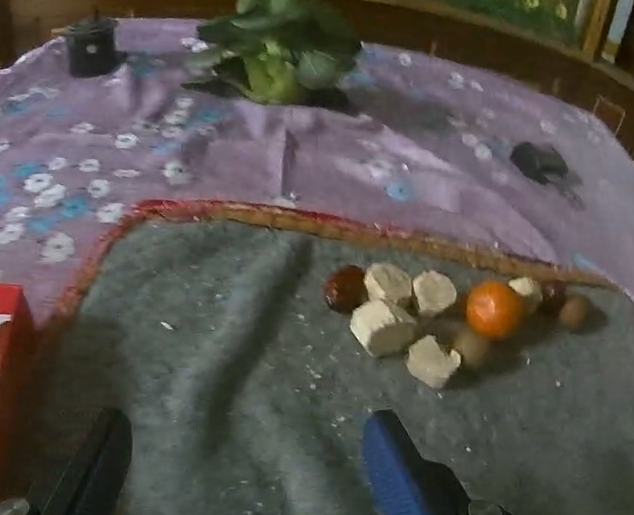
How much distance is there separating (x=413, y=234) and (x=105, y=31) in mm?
412

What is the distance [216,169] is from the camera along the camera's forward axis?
0.36m

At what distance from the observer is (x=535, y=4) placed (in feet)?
3.91

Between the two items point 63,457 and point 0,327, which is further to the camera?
point 0,327

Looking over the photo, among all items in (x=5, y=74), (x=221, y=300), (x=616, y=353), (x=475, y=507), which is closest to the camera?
(x=475, y=507)

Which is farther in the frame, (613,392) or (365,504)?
(613,392)

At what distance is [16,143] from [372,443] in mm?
409

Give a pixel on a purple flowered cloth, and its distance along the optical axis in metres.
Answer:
[175,167], 0.345 metres

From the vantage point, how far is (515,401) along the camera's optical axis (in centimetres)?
23.8

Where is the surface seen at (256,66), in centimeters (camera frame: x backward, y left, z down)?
(-42.5, 5.2, -18.3)

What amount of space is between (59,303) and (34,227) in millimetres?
86

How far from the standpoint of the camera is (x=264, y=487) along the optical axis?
180mm

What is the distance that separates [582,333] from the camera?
0.28 metres

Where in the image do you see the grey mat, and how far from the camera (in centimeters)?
(237, 496), 17.4 centimeters

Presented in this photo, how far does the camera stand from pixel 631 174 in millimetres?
515

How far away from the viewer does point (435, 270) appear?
29.9 cm

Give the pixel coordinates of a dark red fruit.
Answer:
[0, 335]

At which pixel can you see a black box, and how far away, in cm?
(91, 45), 45.9 cm

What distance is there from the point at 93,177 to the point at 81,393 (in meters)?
0.20

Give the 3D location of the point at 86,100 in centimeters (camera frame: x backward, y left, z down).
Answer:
(-43.2, 23.2, -17.0)

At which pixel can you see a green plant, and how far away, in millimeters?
(278,51), 415 millimeters

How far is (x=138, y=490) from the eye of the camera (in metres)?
0.17
